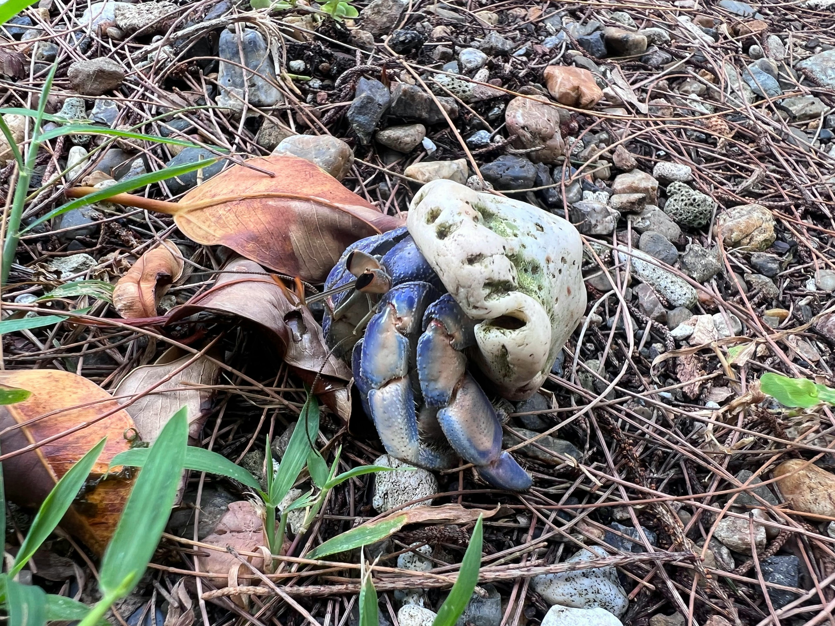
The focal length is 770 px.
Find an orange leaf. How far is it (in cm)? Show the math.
Location: (271, 214)
Opposite edges: (66, 192), (401, 224)
Apparent size = sqrt((401 - 66)**2 + (224 - 192)**2) = 337 px
Actual size ~ 9.6 cm
Depth = focal length * actual size / apparent size = 770 * 9.6 / 337 = 21.9 cm
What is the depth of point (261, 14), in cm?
29.3
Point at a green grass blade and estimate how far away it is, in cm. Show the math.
Location: (123, 188)
Opposite edges: (21, 232), (216, 158)
Apparent size = sqrt((216 - 21)**2 + (232 - 158)**2) = 209 px
Actual size ~ 5.0 cm
Depth = focal length * actual size / apparent size = 770 * 5.0 / 209 = 18.4 cm
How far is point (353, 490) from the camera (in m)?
0.192
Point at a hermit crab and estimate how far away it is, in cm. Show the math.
Location: (455, 323)
Opposite edges: (410, 461), (495, 195)
Apparent size = sqrt((495 - 410)**2 + (461 - 195)**2) = 279 px
Actual size ~ 6.6 cm
Depth = focal length * actual size / apparent size = 770 * 6.6 / 279 = 18.2 cm
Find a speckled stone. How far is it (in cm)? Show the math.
Location: (584, 586)
Opposite edges: (532, 581), (625, 592)
Apparent size = sqrt((625 - 532)**2 + (592 - 581)**2) = 94 px
Actual size ~ 2.2 cm
Depth = focal length * actual size / apparent size = 770 * 2.2 / 94 = 18.0 cm
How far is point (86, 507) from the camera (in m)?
0.165
